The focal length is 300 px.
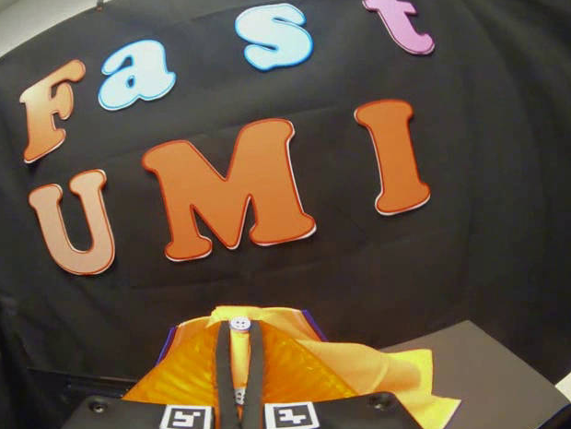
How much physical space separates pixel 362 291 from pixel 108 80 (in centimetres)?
100.4

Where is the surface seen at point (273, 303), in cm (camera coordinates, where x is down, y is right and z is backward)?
(26.5, -2.5, -75.9)

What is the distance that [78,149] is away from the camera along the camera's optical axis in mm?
704

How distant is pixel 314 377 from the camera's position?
9.4cm

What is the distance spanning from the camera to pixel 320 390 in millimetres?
86

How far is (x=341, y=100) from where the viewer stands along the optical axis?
0.720 m

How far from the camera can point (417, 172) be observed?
2.454 ft

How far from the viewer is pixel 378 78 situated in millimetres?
720

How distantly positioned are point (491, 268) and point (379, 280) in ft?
1.374

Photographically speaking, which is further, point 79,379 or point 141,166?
point 141,166

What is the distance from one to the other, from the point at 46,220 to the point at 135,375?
2.188 feet

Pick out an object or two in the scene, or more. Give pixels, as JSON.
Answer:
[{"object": "small white button", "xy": [239, 324]}, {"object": "flat grey board", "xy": [491, 384]}]

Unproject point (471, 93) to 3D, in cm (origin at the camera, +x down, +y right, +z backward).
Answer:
(-41.0, 59.6, -73.6)

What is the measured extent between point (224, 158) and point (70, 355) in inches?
39.22

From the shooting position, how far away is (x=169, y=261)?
0.735 m

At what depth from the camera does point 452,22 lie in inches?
28.03
